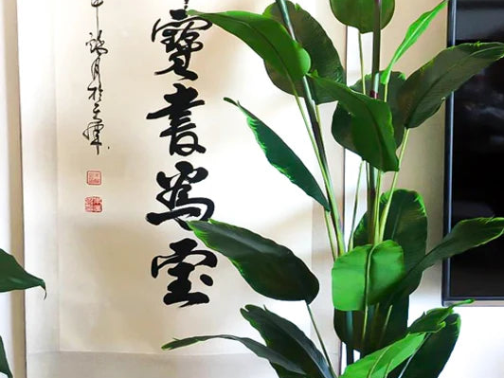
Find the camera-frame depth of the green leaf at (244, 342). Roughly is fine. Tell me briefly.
Roughly 2.1 meters.

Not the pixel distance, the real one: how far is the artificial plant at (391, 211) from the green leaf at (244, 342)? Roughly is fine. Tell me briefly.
Around 0.3 meters, point to point.

